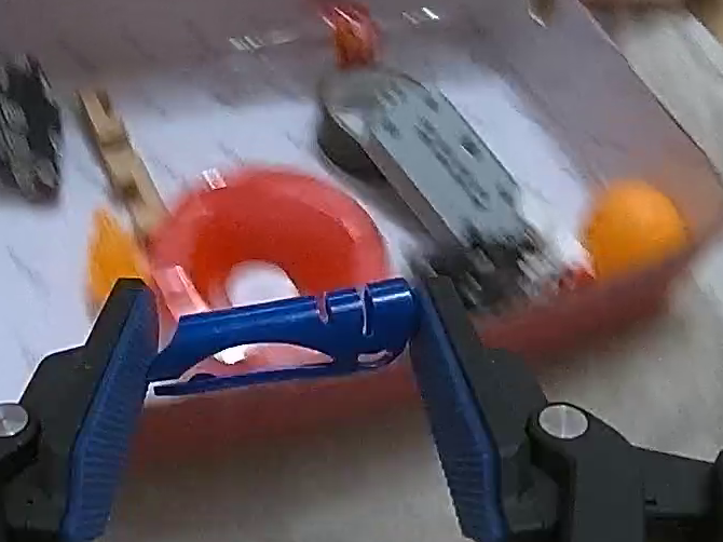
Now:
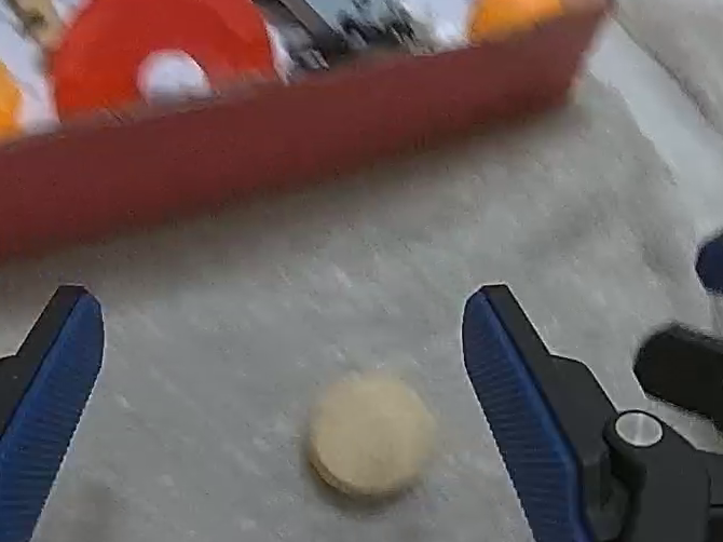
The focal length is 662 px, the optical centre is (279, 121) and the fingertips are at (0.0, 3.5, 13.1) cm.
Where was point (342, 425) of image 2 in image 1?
out of view
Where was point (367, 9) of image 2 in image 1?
[489, 216]
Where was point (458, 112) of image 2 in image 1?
[570, 333]
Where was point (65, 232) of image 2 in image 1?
[171, 454]
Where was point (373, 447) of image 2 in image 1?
out of view
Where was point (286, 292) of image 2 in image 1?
[394, 519]
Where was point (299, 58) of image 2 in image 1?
[419, 269]
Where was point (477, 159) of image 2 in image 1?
[581, 374]
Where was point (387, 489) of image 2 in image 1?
out of view
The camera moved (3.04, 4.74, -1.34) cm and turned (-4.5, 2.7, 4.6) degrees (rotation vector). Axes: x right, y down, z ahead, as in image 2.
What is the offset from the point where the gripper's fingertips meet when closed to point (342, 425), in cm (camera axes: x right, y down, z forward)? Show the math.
Same point in image 1: out of view, so can't triangulate
Estimated depth ≈ 14.7 cm
Right of the camera ≈ 1.5 cm
Down from the camera ≈ 7.3 cm
Offset = (right, down, depth) − fingertips = (1.5, 7.3, 14.7) − (0.0, 3.5, 13.1) = (1.5, 3.8, 1.6) cm
Between the fingers? no
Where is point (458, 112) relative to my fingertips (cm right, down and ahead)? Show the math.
Same point in image 1: (570, 333)
Lens distortion: too large to triangulate
Estimated depth ≈ 20.9 cm
Right of the camera = (x − centre x) × depth ÷ focal length = (458 − 279) × 20.9 ÷ 662 = 5.7 cm
Down from the camera = (y − centre y) × depth ÷ focal length = (112 − 121) × 20.9 ÷ 662 = -0.3 cm
Offset = (right, down, depth) − fingertips = (5.7, -0.3, 20.9) − (0.0, 3.5, 13.1) = (5.7, -3.8, 7.8) cm
Between the fingers? no
